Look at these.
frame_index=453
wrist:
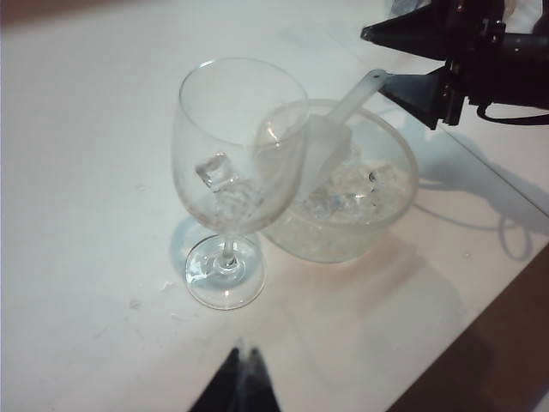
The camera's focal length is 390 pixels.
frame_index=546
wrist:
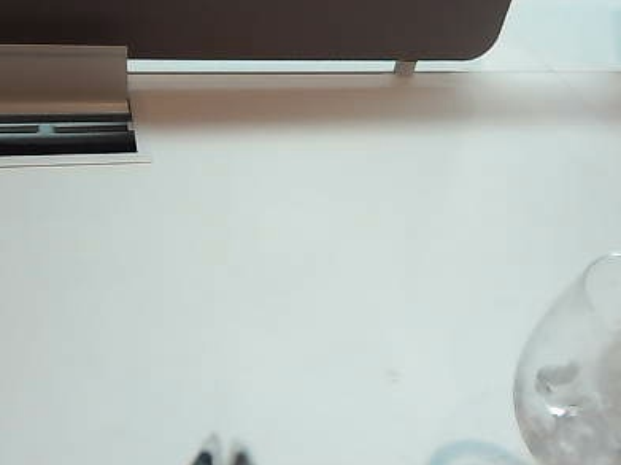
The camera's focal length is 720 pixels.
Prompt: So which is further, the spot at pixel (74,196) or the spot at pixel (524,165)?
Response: That would be the spot at pixel (524,165).

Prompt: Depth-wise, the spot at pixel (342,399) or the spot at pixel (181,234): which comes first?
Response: The nearer one is the spot at pixel (342,399).

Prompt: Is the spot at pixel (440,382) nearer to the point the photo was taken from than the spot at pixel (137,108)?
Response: yes

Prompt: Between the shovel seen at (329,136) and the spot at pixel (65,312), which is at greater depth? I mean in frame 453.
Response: The shovel seen at (329,136) sits farther back.

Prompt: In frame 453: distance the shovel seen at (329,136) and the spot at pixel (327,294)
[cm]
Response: Looks like 15.5 cm.

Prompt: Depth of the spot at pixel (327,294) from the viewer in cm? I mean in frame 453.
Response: 35.8 cm.

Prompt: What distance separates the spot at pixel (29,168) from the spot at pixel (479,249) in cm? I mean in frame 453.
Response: I'd say 46.5 cm.

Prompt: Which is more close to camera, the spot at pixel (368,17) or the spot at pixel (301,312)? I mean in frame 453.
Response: That's the spot at pixel (301,312).

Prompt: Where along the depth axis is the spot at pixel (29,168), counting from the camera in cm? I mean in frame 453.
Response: Somewhere near 38.3 cm.

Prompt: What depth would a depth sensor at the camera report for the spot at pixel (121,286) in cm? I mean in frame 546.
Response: Roughly 51.9 cm from the viewpoint.

